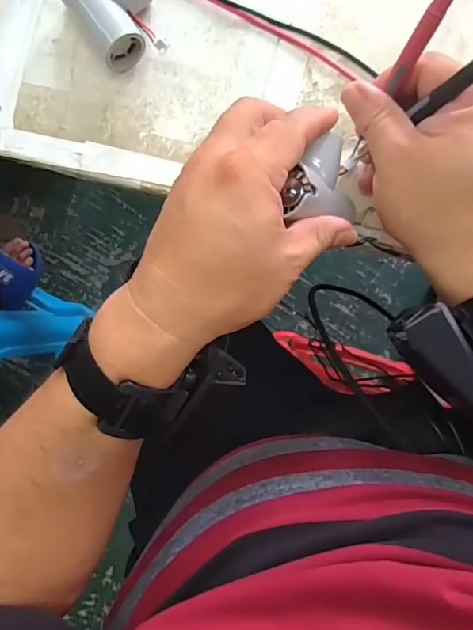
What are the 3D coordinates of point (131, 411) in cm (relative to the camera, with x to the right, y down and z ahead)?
(-5.5, 5.1, 24.2)

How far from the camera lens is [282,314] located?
107.4cm

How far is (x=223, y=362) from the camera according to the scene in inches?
11.04

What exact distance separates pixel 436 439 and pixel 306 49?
0.307 meters

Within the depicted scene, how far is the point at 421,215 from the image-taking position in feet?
0.848

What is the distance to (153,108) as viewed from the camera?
34.8 centimetres

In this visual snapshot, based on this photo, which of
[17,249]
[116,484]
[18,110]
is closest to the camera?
[116,484]

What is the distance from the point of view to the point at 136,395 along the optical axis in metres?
0.240

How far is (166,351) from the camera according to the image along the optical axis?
0.236m

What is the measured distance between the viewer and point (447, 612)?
0.683 feet

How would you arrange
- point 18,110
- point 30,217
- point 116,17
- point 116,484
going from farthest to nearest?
1. point 30,217
2. point 18,110
3. point 116,17
4. point 116,484

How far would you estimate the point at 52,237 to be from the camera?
1.136 m

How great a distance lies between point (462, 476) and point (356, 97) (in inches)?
9.80

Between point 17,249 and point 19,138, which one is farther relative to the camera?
point 17,249

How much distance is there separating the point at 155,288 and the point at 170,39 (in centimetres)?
22.6

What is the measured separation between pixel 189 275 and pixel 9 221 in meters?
1.119

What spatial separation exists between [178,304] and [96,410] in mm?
74

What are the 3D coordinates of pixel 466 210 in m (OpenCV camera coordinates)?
(0.124, -0.056, 0.247)

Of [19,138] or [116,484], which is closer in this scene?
[116,484]

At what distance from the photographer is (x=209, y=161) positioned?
227mm

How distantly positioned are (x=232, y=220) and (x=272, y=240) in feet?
0.083

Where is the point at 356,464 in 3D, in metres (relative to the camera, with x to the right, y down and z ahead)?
(0.080, 0.099, 0.306)

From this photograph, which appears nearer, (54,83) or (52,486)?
(52,486)
